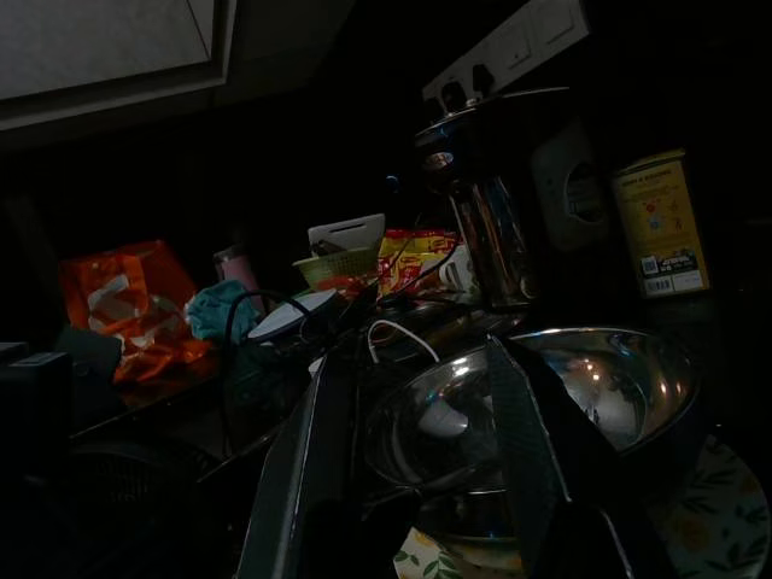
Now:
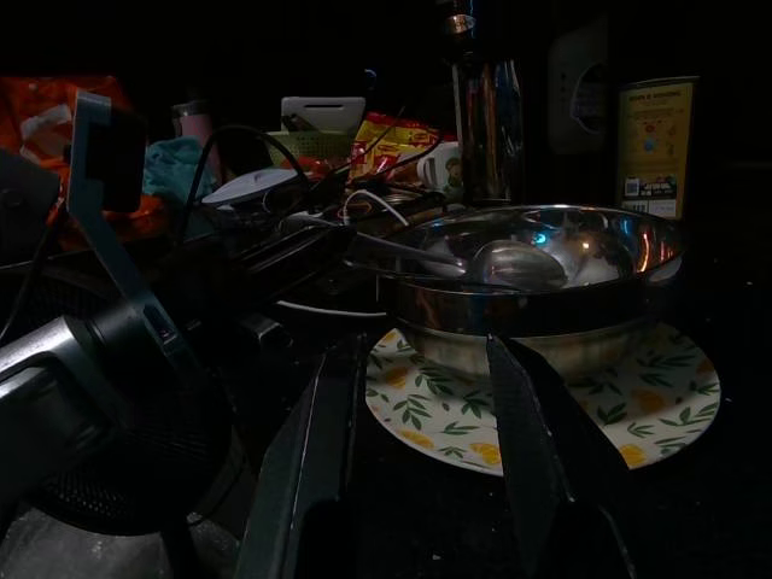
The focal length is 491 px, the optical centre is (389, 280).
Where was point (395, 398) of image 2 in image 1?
[424, 560]
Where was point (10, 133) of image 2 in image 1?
[79, 307]
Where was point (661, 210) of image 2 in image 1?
[686, 283]
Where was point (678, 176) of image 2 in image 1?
[694, 247]
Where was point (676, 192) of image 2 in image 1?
[696, 263]
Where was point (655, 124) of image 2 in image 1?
[655, 203]
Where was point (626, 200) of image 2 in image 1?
[647, 279]
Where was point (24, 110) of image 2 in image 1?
[90, 285]
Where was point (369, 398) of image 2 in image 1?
[398, 562]
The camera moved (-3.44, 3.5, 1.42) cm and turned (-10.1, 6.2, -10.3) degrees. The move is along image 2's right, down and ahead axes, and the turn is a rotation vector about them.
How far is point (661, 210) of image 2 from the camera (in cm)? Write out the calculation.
Same point in image 1: (686, 283)
Lens distortion: small
With the camera's turn undone = (686, 283) rotated by (10.1, -6.2, 10.3) degrees = (622, 245)
Parallax in x = 622 - 661 = -39 px
Pixels from centre = 622 - 389 = 233 px
Depth = (focal length × move right - pixels from centre × move ahead) / parallax = (491 × (-3.44) - 233 × 1.42) / (-39) = (-1689.04 - 330.86) / (-39) = -2019.9 / (-39) = 51.8 cm
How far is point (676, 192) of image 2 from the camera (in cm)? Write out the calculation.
Same point in image 1: (696, 263)
Lens distortion: small
With the camera's turn undone = (696, 263) rotated by (10.1, -6.2, 10.3) degrees = (635, 228)
Parallax in x = 635 - 676 = -41 px
Pixels from centre = 635 - 389 = 246 px
Depth = (focal length × move right - pixels from centre × move ahead) / parallax = (491 × (-3.44) - 246 × 1.42) / (-41) = (-1689.04 - 349.32) / (-41) = -2038.36 / (-41) = 49.7 cm
